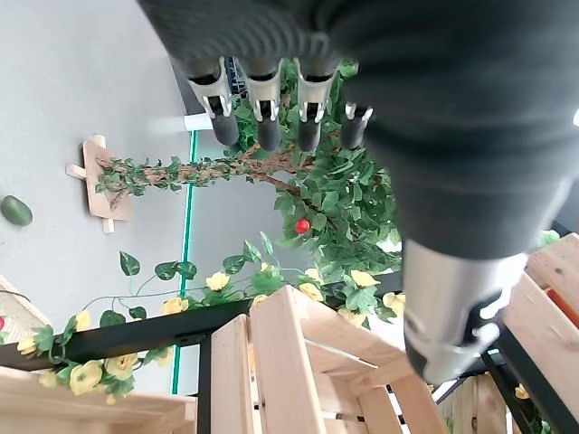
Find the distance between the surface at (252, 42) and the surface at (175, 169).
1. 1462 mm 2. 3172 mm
1. 1462 mm

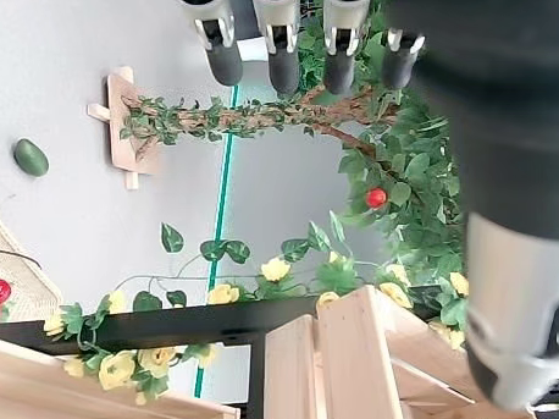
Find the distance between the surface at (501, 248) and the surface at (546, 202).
12 mm

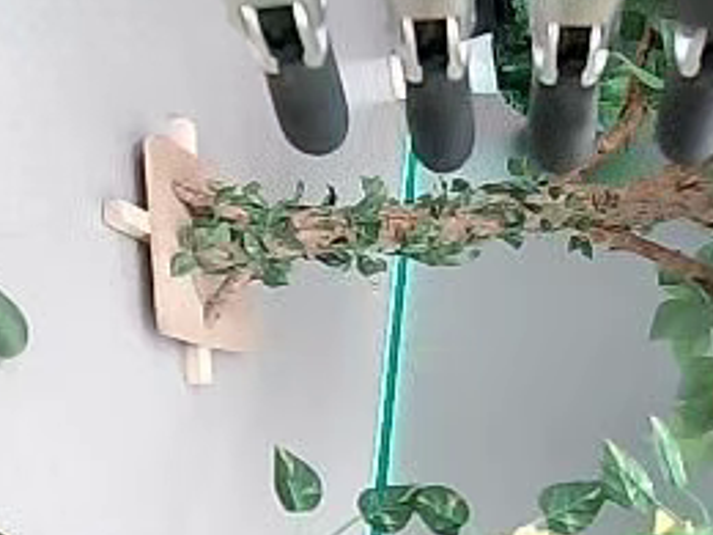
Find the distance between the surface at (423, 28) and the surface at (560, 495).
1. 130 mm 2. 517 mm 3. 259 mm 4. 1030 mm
3. 259 mm

